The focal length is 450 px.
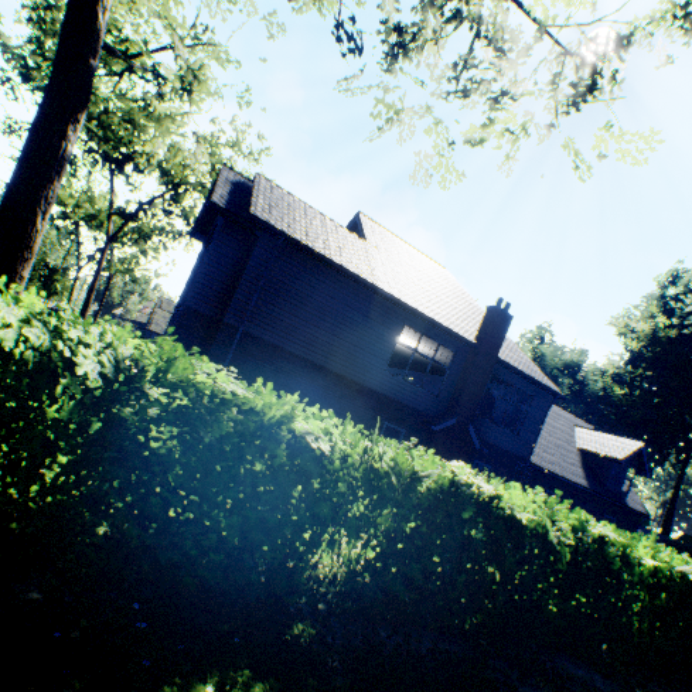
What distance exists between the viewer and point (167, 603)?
4.44m

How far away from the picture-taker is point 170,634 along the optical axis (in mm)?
3971

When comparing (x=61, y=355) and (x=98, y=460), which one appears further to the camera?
(x=98, y=460)

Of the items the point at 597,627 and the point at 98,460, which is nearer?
the point at 98,460

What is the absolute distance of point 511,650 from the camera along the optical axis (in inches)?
264

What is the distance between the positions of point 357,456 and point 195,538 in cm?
225

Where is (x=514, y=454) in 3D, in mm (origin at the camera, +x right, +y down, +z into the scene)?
(7723, 5032, 20385)

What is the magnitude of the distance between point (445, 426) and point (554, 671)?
37.2 ft

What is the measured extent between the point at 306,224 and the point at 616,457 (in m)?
19.8

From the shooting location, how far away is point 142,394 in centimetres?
467

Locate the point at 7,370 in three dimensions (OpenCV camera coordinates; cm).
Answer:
(-311, 23, 417)

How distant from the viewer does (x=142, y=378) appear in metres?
4.88

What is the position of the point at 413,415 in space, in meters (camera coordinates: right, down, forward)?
(2.72, 2.81, 17.91)

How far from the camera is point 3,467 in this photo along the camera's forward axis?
14.0 ft

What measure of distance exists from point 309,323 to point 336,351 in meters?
1.43

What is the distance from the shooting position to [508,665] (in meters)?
6.07

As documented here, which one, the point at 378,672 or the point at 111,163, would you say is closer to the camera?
the point at 378,672

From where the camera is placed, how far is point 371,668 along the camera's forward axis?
4.76 metres

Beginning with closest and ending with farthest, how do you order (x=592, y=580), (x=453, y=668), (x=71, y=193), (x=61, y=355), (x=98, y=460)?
(x=61, y=355) < (x=98, y=460) < (x=453, y=668) < (x=592, y=580) < (x=71, y=193)

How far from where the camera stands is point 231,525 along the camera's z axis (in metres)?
5.02

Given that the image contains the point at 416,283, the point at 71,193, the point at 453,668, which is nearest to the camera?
the point at 453,668

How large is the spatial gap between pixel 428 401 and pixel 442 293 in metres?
5.42

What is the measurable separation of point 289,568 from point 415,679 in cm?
209
